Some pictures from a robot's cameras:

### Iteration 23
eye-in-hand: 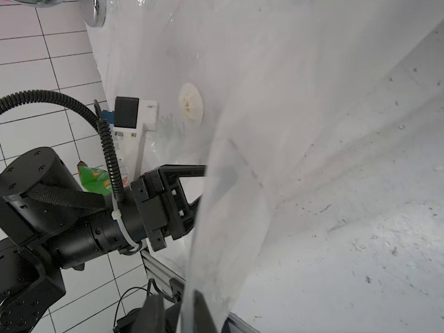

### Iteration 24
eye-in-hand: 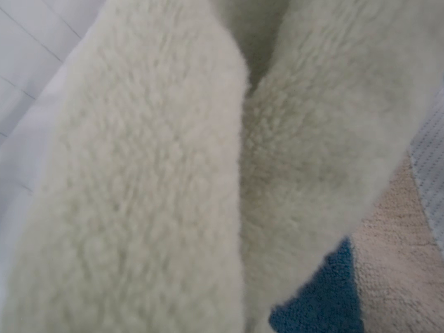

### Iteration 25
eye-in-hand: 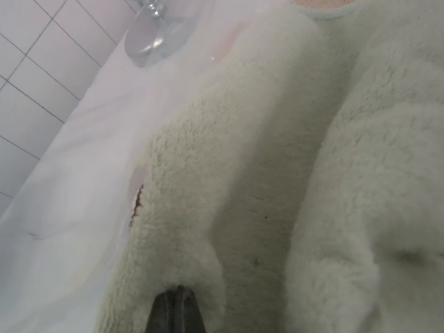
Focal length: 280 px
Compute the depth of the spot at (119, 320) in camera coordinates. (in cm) 8.4
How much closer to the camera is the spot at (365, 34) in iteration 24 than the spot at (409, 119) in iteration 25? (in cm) 3.7
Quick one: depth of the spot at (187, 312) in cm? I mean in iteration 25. 8.1
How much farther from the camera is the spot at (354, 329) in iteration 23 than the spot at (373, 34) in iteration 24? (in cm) 20.4
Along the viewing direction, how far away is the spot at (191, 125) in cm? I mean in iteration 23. 38.1
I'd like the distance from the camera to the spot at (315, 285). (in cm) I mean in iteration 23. 28.5
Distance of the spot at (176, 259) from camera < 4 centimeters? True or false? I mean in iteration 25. false
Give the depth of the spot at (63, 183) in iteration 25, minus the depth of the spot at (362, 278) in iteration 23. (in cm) 11.4
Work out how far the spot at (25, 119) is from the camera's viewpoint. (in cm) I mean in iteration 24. 38.4
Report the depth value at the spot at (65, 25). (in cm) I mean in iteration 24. 42.3
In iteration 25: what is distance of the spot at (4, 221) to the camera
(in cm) 39.3
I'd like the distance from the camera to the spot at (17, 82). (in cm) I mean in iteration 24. 40.3
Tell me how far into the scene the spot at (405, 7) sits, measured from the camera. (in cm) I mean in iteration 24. 5.8
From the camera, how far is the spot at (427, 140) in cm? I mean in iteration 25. 9.4
